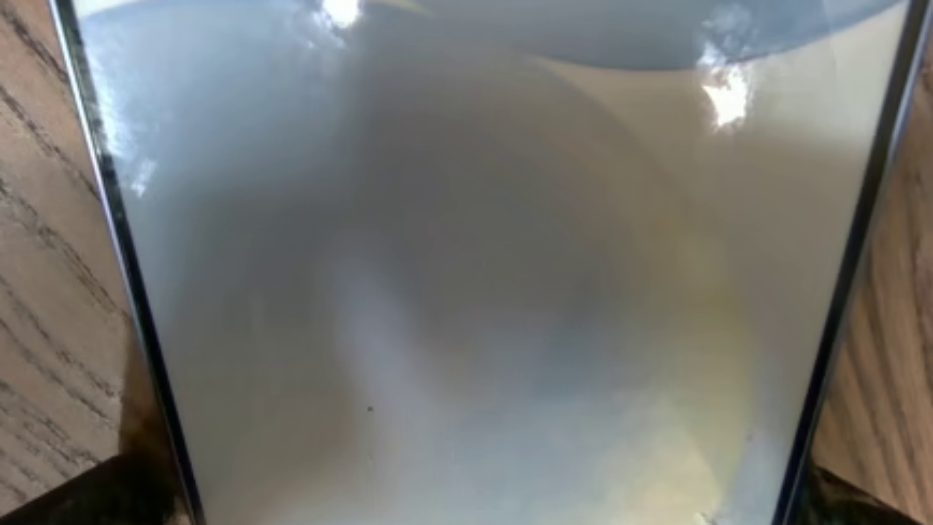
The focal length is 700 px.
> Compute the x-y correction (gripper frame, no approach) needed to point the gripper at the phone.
right by 0.1 inches, up by 2.2 inches
